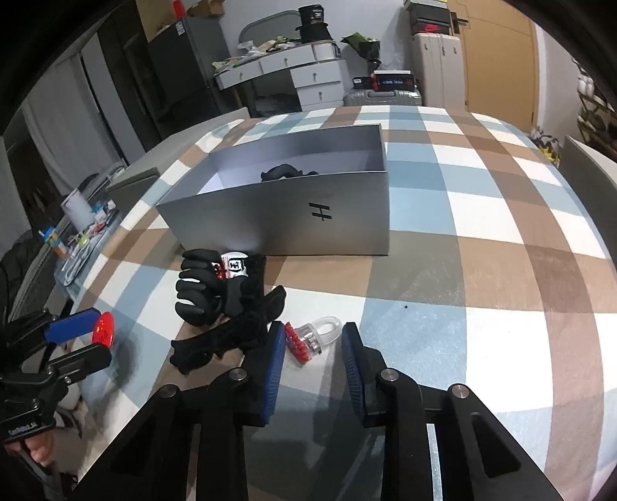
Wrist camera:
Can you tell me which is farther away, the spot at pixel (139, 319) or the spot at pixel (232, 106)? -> spot at pixel (232, 106)
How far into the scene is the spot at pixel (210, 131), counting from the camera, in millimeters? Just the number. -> 470
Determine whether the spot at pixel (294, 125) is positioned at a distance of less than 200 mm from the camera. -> No
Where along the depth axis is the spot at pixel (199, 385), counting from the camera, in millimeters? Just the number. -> 124
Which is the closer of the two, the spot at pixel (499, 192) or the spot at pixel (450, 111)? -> spot at pixel (499, 192)
